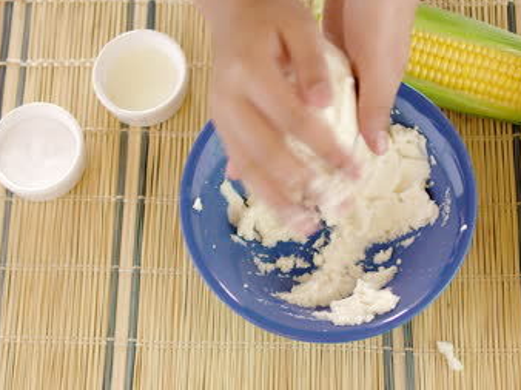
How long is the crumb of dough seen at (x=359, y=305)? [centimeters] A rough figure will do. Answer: 5cm
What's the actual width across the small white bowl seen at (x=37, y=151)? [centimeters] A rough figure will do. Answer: 6cm
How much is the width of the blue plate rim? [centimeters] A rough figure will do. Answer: 17cm
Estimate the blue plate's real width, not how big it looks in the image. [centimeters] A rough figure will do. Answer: 17cm
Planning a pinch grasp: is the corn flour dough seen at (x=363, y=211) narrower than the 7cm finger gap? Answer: no
